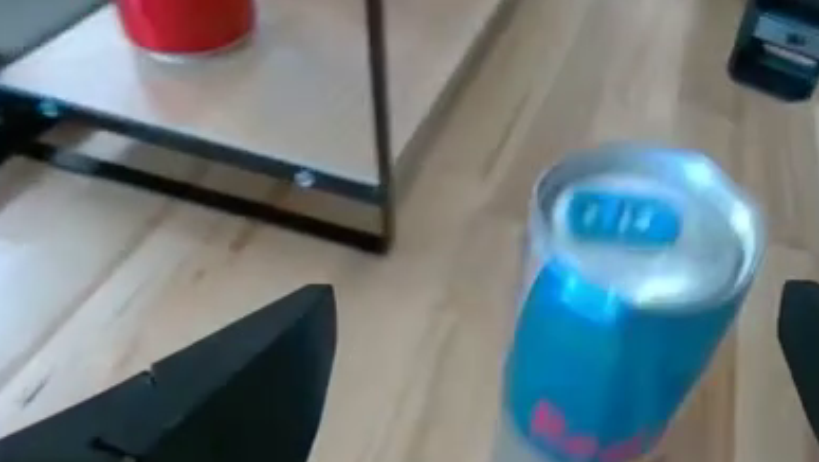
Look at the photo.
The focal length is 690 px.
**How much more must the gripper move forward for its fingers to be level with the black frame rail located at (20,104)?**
around 216 mm

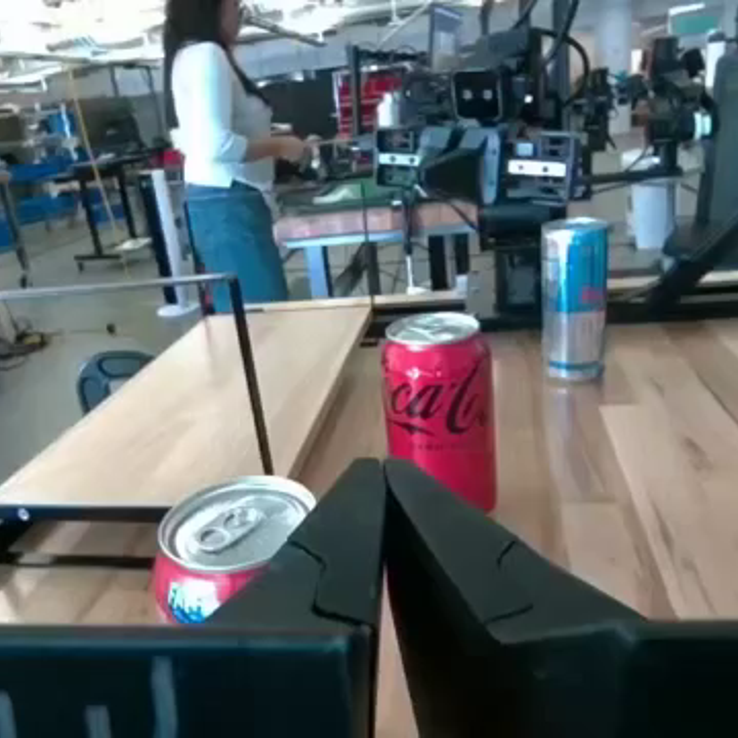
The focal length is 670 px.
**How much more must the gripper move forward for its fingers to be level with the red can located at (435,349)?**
around 250 mm

